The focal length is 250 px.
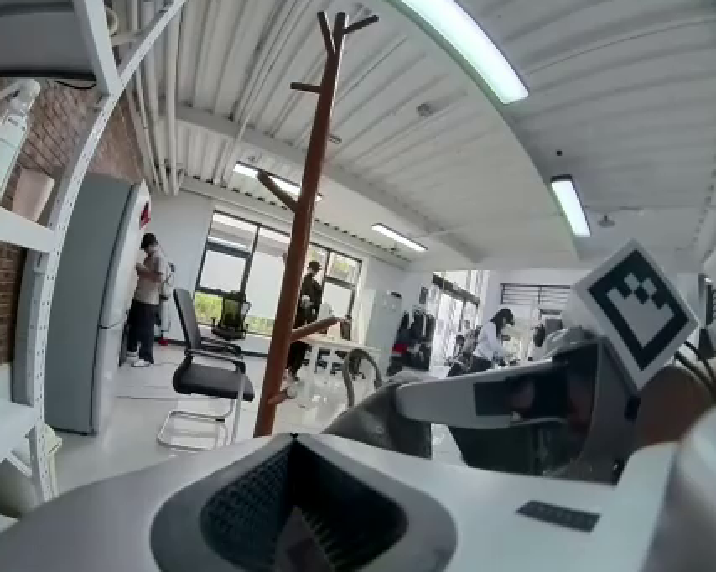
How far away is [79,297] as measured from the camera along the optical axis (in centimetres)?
77.2

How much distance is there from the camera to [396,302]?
16.125ft

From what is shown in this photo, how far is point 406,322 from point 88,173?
4.93 m

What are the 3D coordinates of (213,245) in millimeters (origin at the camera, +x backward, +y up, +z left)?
(-3841, 746, 2411)

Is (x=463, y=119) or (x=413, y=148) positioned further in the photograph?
(x=413, y=148)

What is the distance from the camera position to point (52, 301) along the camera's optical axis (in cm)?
67.6

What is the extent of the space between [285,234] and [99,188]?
3.66 meters

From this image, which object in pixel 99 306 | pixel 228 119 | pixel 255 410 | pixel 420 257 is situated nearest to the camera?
pixel 99 306

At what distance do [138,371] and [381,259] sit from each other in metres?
4.19

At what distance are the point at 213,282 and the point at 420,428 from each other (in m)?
4.41

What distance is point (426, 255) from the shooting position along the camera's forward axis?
481.2 centimetres

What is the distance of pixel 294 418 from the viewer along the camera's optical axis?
6.825 ft

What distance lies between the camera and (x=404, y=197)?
3.56m

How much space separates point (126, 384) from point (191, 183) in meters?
3.37

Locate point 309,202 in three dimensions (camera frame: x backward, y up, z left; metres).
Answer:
(-0.408, 0.140, 0.076)

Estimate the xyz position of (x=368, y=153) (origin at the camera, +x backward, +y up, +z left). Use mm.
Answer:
(-2769, 1482, -159)

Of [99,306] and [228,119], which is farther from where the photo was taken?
[228,119]

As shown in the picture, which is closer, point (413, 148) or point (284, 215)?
point (413, 148)

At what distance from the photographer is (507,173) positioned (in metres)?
2.62

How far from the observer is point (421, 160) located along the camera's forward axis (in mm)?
2764

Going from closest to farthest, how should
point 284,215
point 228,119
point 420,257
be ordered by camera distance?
1. point 228,119
2. point 284,215
3. point 420,257

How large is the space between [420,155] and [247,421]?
3.10m

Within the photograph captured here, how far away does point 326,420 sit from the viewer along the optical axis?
7.325 feet
